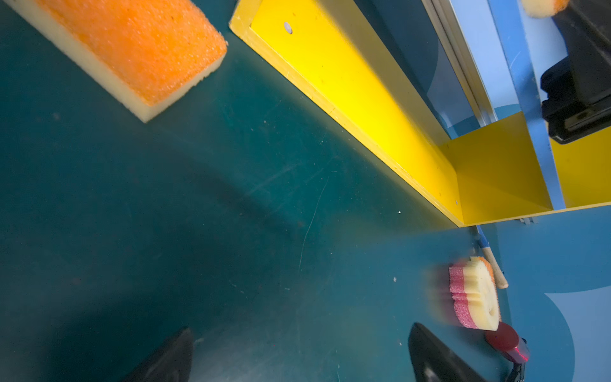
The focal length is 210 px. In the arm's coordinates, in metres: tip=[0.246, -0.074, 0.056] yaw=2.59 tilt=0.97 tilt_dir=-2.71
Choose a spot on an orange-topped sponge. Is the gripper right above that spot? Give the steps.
Orange-topped sponge: at (147, 46)
Spot straight below the gripper: (247, 322)
Error right in the picture: about -0.073 m
Error up in the picture: about 0.126 m
Picture right, in the arm's axes = (cos(yaw), sin(yaw)) = (cos(2.59), sin(2.59)) = (-0.852, 0.524)
Picture up, in the arm's axes = (-sin(yaw), cos(yaw)) = (-0.524, -0.852)
Move = error right * picture right + error up * picture up = -0.073 * (-0.852, 0.524) + 0.126 * (-0.524, -0.852) = (-0.004, -0.146) m
New position = tip + move = (0.246, -0.074) + (-0.004, -0.146) = (0.242, -0.220) m
Distance to move = sqrt((-0.004)^2 + (-0.146)^2) = 0.146 m
Lined up (within 0.02 m)? 0.146 >= 0.02, so no
